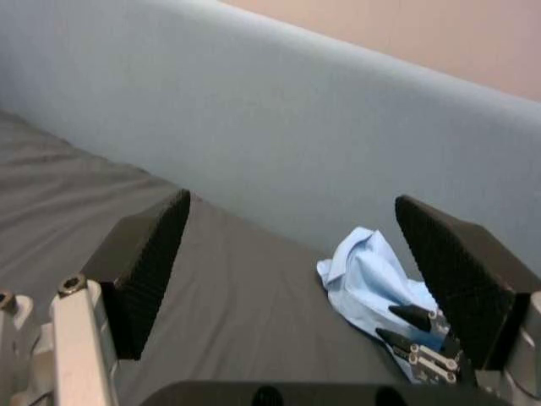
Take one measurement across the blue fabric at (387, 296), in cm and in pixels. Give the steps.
True span ≈ 12.3 cm
Edge pixels: (354, 325), (407, 279)
Span in the image = √((407 - 354)² + (325 - 279)²) = 70 px
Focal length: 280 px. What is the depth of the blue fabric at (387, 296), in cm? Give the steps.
Depth = focal length × true span / span in the image = 280 × 12.3 / 70 = 49.2 cm
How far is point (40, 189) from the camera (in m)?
0.523
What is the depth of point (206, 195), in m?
0.745
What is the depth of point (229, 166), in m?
0.708
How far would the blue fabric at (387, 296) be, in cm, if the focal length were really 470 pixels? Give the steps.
Depth = focal length × true span / span in the image = 470 × 12.3 / 70 = 82.6 cm
